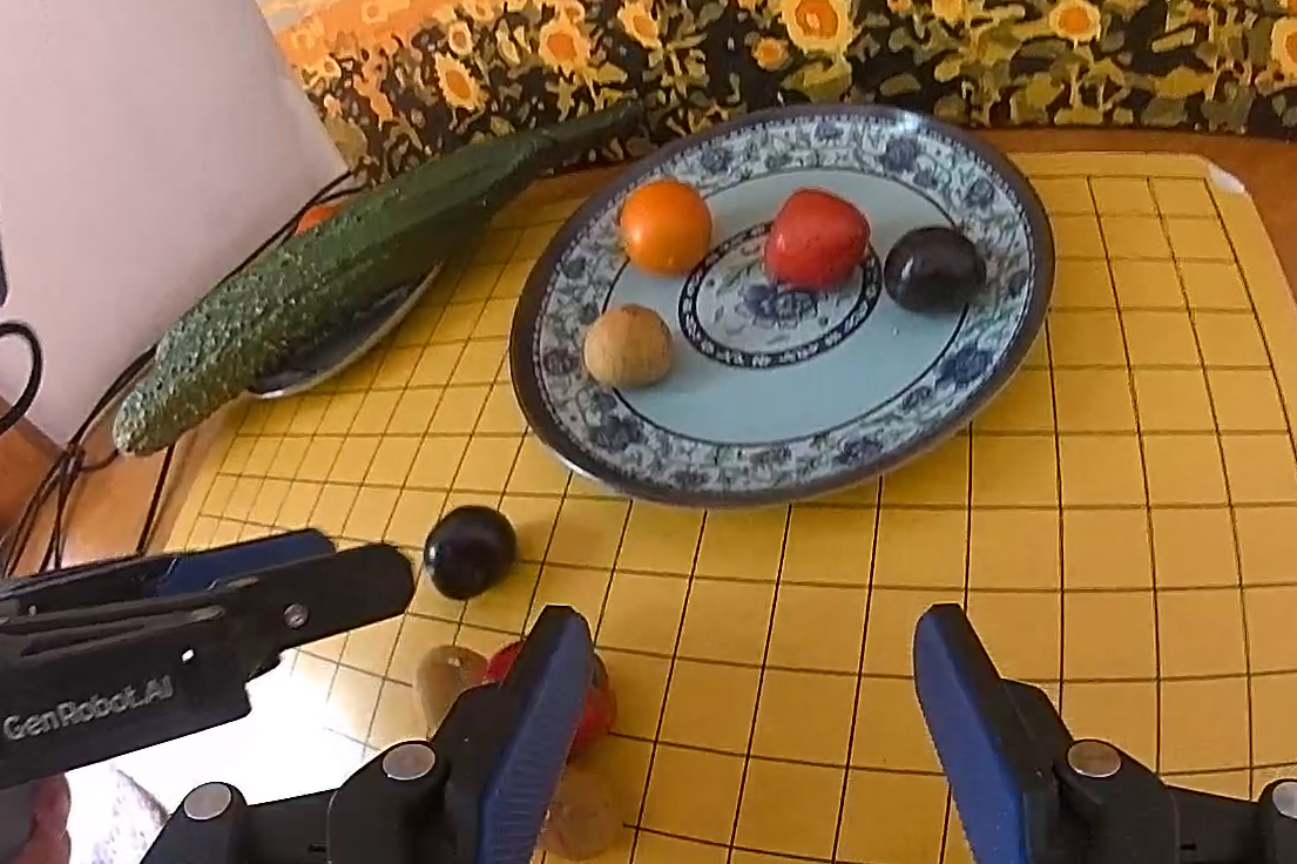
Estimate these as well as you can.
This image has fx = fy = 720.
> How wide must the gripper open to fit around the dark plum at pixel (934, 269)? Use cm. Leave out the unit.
2.9
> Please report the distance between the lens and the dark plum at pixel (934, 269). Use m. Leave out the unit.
0.192
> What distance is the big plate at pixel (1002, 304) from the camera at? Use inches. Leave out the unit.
7.8
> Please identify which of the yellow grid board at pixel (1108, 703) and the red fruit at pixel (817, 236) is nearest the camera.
yellow grid board
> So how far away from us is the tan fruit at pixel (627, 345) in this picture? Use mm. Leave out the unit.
208
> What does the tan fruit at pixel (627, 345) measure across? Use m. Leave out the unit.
0.028
